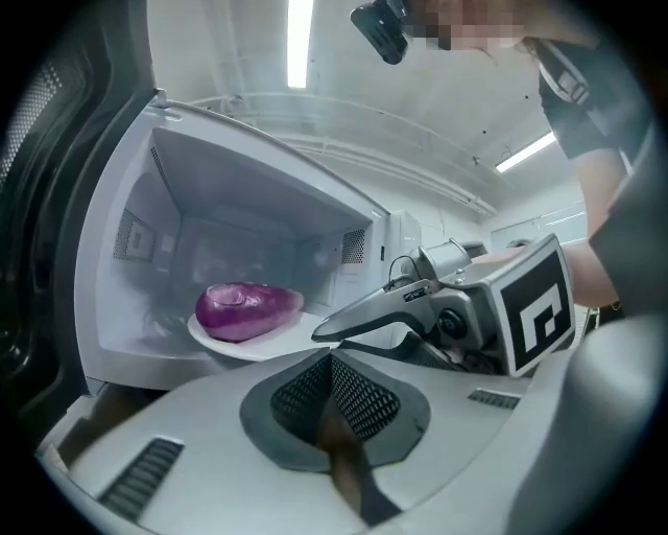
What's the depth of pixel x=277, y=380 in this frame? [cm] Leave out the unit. 6.3
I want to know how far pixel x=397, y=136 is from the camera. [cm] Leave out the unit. 206.3
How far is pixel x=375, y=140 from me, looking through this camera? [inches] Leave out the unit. 84.8
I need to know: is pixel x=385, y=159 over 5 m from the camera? No.
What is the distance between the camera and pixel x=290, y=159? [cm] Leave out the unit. 13.8
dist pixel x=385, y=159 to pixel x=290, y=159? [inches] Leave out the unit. 98.0
